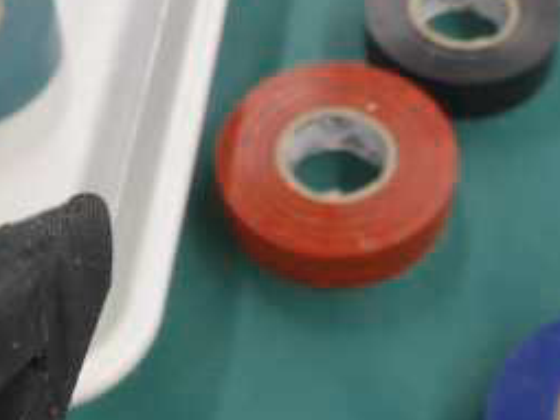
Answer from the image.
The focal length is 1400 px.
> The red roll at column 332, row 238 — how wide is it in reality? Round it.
3 inches
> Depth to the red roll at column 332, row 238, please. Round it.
16 inches
